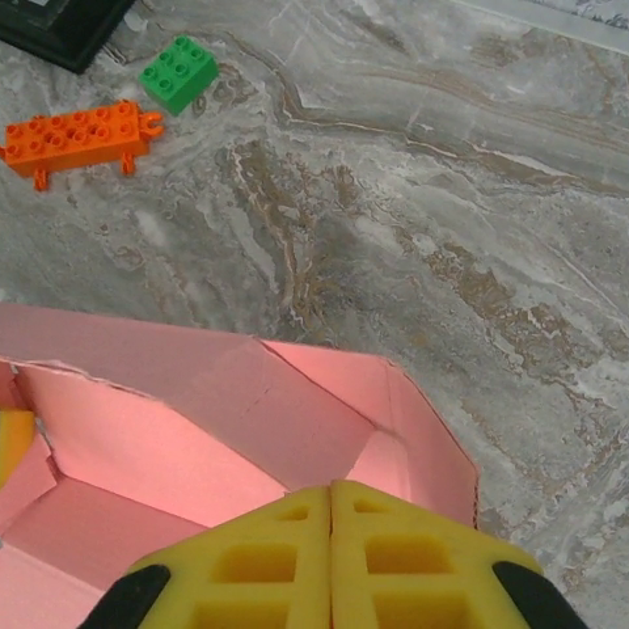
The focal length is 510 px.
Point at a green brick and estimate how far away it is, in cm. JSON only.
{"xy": [177, 72], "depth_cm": 35.8}
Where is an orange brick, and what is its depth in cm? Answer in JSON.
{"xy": [72, 138], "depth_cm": 35.1}
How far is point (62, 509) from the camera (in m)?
0.239
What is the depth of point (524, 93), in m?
0.363
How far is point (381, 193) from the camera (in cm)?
35.1
